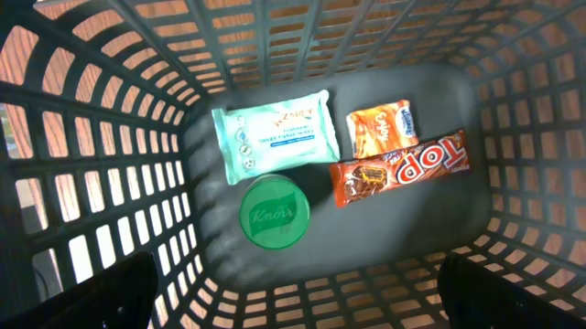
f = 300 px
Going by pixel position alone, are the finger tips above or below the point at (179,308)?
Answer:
above
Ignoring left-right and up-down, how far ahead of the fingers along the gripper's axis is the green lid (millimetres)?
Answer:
about 157 mm
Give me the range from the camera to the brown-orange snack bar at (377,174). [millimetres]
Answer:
about 347 mm
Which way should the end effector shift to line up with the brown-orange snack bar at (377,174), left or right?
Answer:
right
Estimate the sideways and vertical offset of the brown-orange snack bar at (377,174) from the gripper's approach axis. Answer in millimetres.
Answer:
right: 96 mm and down: 90 mm
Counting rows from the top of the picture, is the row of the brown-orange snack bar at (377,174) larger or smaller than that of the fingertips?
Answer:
smaller
